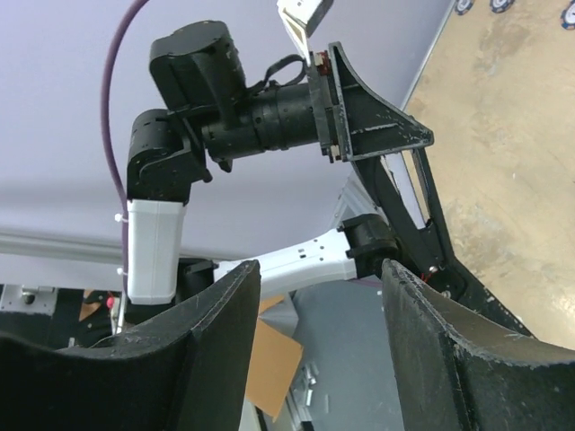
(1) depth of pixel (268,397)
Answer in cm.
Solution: 91.4
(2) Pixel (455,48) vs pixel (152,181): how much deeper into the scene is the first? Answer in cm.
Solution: 24.6
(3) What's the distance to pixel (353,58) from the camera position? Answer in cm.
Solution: 71.4
